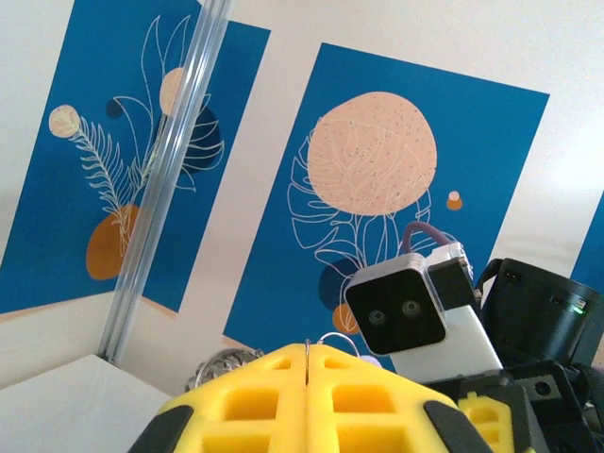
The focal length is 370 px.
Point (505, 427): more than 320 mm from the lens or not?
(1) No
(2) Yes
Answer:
(1) No
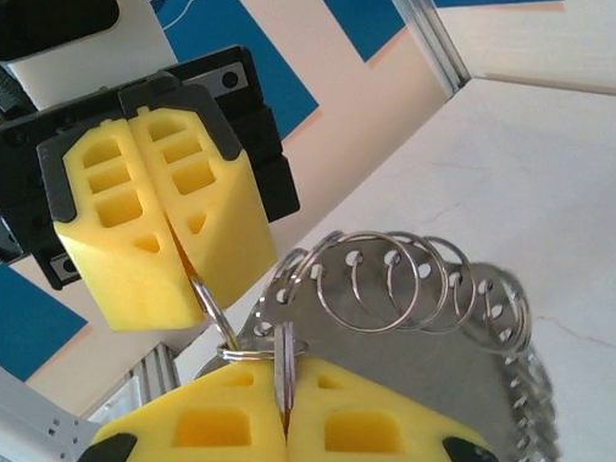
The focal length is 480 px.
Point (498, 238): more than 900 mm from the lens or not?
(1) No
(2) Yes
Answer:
(1) No
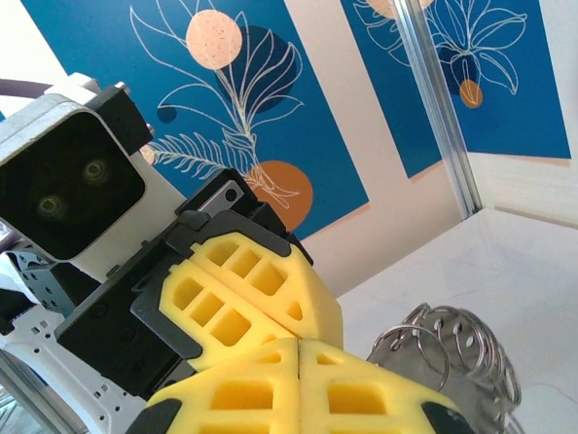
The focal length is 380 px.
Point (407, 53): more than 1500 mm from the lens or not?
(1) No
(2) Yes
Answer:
(1) No
